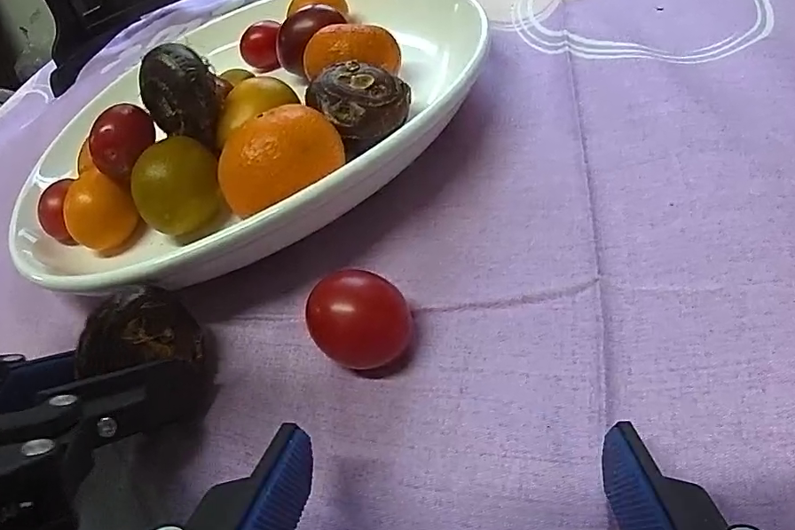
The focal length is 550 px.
Hey, how wide's the red tomato near 359,318?
Answer:
Around 3.0 centimetres
Along the viewing direction, how far away is the red tomato near 359,318?
Answer:
Around 14.4 centimetres
If I drew a straight line from the white oval plate near 438,26 to the round dark fruit near 182,90, how long would it be?
Answer:
Around 13.5 centimetres
